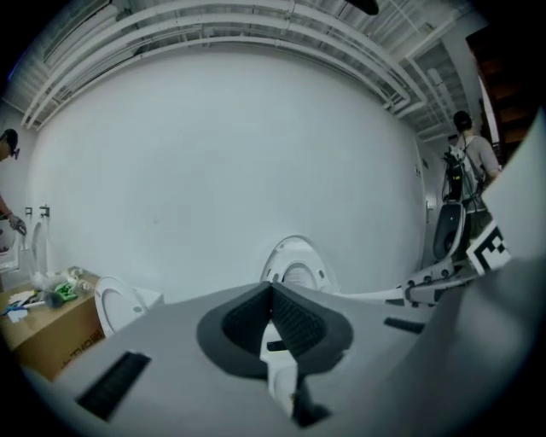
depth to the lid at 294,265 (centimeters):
61
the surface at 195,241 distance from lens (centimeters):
57
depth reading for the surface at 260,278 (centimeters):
51
